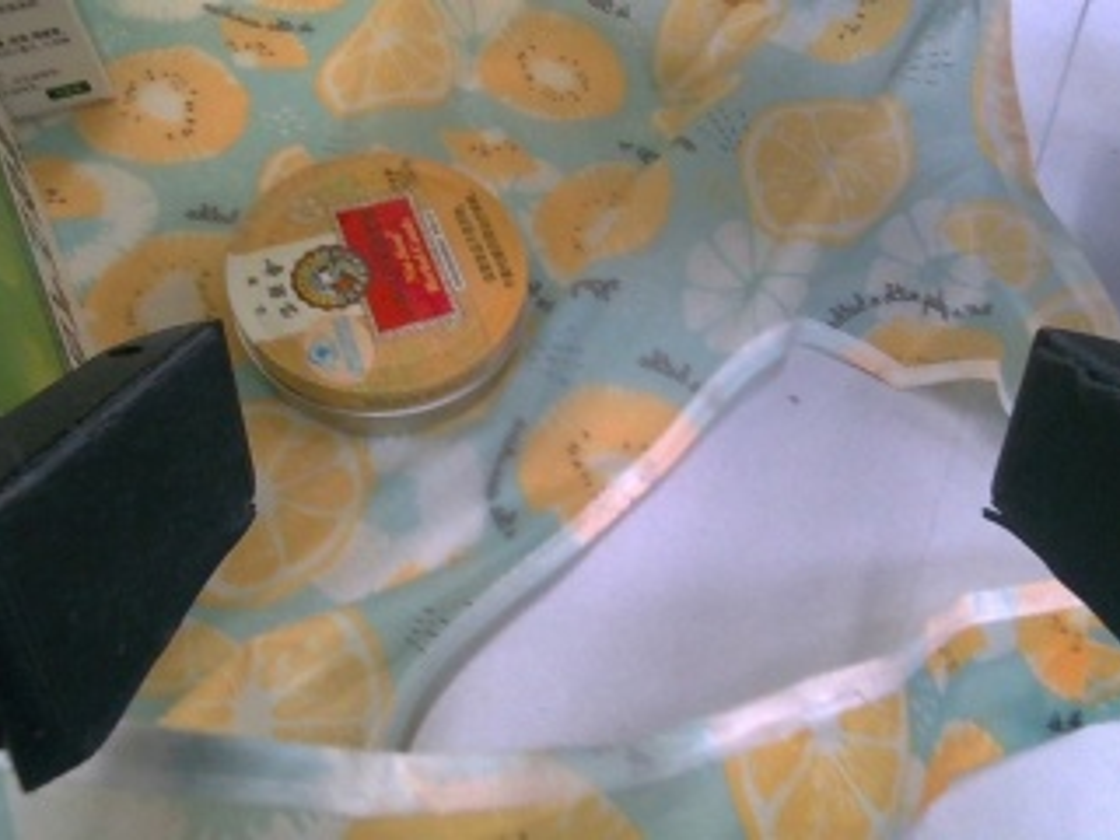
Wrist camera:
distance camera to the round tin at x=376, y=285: 17.4 centimetres
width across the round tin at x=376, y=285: 6.7 centimetres
